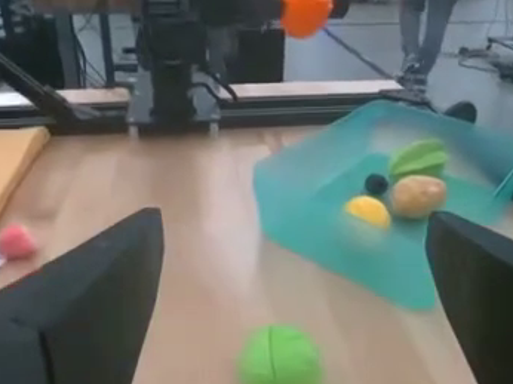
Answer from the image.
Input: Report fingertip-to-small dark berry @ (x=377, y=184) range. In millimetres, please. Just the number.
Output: 417
